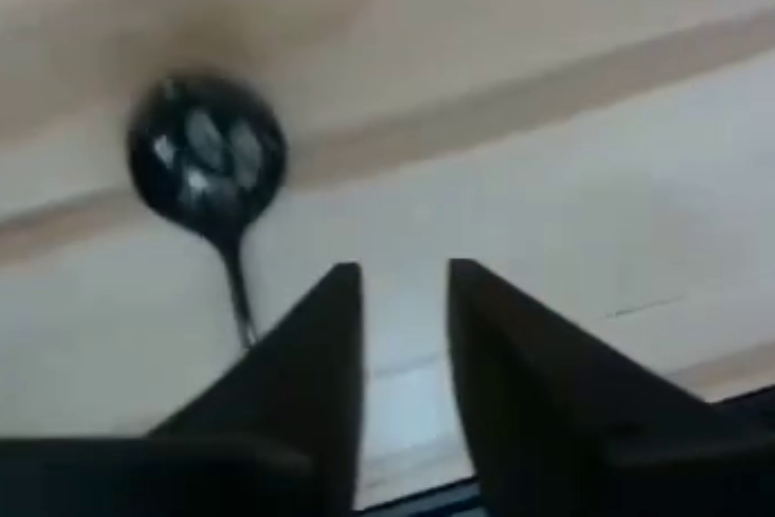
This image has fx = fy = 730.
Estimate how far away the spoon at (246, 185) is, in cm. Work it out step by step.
Real size ≈ 3.3 cm
Edge pixels: (184, 229), (286, 159)
Size in pixels = √((286 - 184)² + (229 - 159)²) = 124 px
Distance = focal length × real size / size in pixels = 730 × 3.3 / 124 = 19.4 cm
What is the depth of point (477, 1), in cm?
18.4
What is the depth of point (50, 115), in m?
0.18
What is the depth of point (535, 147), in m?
0.20
